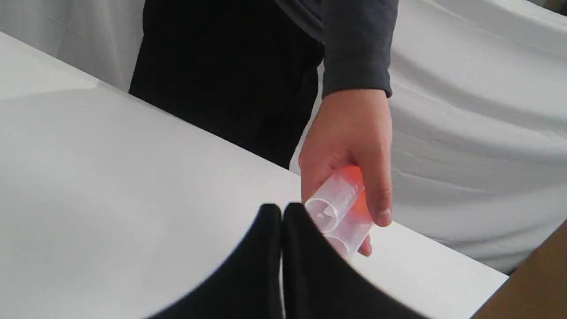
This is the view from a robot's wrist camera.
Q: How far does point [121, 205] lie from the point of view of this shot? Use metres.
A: 0.434
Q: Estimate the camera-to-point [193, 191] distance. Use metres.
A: 0.517
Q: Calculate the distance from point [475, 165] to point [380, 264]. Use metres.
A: 0.951
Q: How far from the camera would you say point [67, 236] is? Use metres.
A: 0.369
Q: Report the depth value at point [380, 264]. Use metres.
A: 0.577
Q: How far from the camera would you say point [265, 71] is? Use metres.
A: 0.677
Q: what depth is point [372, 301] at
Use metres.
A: 0.067
